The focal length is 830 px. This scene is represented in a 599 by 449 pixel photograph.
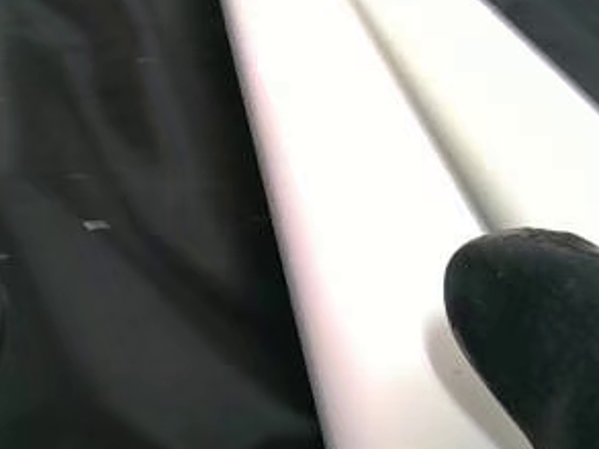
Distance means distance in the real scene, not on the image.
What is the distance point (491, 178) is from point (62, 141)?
0.270 feet

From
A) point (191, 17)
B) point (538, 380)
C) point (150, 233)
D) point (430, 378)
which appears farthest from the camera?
point (191, 17)

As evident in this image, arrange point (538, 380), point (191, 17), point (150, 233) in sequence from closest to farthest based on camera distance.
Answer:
point (538, 380) → point (150, 233) → point (191, 17)

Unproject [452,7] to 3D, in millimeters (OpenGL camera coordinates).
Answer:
(35, 51, -201)

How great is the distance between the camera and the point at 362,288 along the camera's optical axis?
0.127m

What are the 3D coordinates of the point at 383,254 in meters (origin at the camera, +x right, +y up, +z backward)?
(0.012, -0.004, -0.132)

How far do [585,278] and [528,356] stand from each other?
0.010m

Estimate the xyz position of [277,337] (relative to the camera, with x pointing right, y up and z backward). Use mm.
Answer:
(-4, -18, -136)

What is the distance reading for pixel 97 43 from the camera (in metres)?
0.189

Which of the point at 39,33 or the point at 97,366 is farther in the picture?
the point at 39,33

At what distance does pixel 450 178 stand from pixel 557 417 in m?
0.078

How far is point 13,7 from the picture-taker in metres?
0.193

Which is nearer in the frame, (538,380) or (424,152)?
(538,380)

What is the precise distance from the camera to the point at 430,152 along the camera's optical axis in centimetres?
15.8

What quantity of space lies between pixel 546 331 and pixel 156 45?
0.439 feet

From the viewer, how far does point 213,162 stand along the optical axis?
0.167 metres

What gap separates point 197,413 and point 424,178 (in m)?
0.058

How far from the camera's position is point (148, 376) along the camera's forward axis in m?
0.126

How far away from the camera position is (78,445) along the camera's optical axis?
115 mm

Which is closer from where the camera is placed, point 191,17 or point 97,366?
point 97,366

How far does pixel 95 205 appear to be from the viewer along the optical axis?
15.1 cm

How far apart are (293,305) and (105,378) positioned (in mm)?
34

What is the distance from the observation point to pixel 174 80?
0.185 metres
